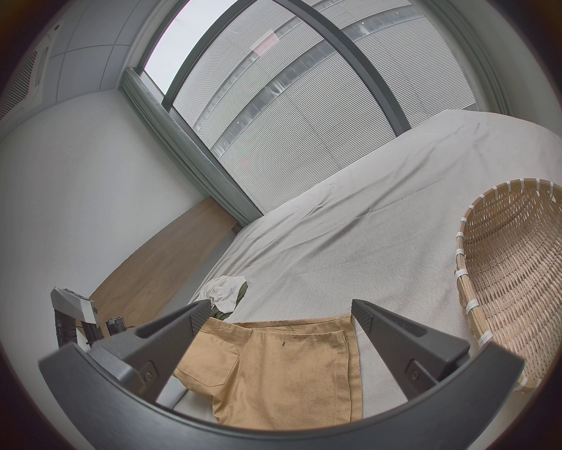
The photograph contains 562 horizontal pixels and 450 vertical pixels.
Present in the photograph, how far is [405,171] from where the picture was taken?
1.336 ft

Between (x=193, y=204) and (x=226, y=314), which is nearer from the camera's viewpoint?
(x=226, y=314)

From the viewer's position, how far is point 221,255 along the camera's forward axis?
1281 millimetres

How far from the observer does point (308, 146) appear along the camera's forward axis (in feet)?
3.503

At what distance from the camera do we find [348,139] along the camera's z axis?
0.956 metres

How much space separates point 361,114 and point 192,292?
1.734 meters

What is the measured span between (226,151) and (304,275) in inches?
52.74

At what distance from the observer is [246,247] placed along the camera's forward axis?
36.60 inches

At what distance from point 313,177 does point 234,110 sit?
880 mm

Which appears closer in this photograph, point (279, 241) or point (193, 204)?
point (279, 241)

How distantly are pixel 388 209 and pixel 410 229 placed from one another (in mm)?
105

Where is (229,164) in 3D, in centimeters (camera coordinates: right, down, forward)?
(-49.2, -58.7, 135.3)

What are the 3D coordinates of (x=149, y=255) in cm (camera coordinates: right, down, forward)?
(-87.7, 20.2, 81.2)

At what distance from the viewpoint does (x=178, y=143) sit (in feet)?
3.681

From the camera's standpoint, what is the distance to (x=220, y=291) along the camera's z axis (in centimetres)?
56.1

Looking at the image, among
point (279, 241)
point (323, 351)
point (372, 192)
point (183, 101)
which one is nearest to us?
point (323, 351)

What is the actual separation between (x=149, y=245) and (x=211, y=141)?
1.064 meters

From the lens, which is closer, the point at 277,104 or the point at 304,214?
the point at 304,214

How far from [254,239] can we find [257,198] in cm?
64.6

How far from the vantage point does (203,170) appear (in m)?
1.232

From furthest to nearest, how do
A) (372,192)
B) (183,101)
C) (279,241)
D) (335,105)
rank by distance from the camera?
(183,101), (335,105), (279,241), (372,192)

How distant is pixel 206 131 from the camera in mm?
1226

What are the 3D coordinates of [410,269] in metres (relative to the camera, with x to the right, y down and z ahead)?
(0.221, 0.075, 0.202)
